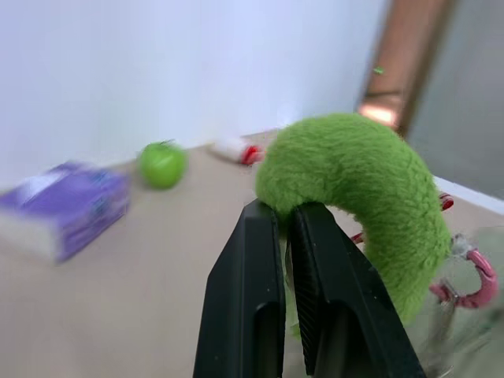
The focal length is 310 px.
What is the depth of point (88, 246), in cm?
36.8
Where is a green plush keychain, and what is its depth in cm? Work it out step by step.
Pixel: (362, 189)
Opposite edges: (284, 129), (441, 264)
Apparent size = sqrt((441 - 284)**2 + (264 - 129)**2) = 207 px
Actual size ~ 5.8 cm
Depth = focal length * actual size / apparent size = 310 * 5.8 / 207 = 8.7 cm
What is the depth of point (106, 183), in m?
0.390
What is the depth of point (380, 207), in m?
0.087
